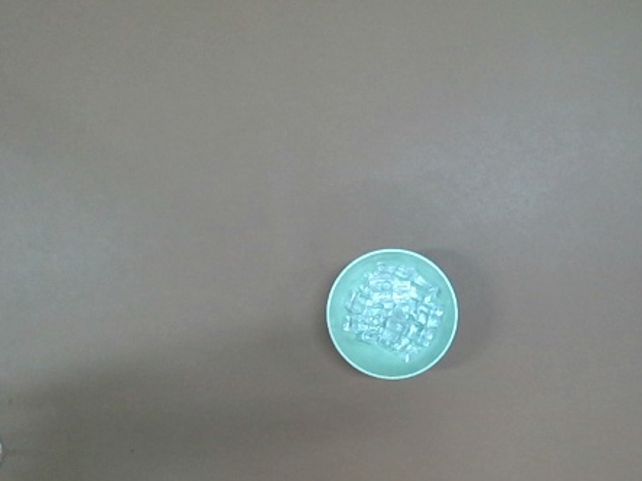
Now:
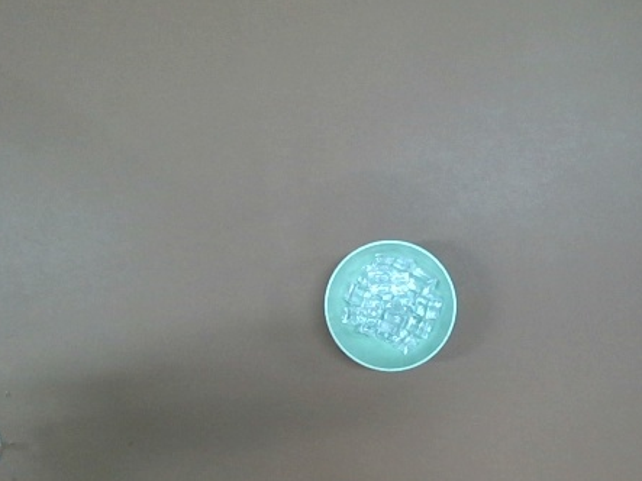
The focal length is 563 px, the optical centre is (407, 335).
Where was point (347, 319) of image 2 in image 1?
[348, 327]
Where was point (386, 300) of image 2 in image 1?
[387, 308]
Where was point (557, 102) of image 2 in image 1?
[558, 112]
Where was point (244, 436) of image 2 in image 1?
[245, 444]
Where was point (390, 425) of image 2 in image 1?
[391, 432]
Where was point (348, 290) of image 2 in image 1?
[350, 298]
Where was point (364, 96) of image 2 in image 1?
[366, 106]
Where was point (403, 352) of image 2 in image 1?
[405, 360]
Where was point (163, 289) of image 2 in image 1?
[165, 296]
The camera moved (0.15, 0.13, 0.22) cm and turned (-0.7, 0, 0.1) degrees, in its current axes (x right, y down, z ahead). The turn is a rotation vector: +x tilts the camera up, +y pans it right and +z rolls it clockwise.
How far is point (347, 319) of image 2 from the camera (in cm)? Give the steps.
In image 1: (348, 327)
Lens distortion: small
With the camera's turn undone = (348, 327) rotated by (0.7, 0, -0.1) degrees = (348, 320)
Parallax in x = 348 - 347 = 1 px, too small to triangulate
Estimated depth ≈ 59.5 cm
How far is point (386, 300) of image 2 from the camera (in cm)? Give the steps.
In image 1: (387, 308)
Lens distortion: small
With the camera's turn undone = (387, 308) rotated by (0.7, 0, -0.1) degrees = (387, 301)
Parallax in x = 387 - 386 = 1 px, too small to triangulate
Estimated depth ≈ 59.0 cm
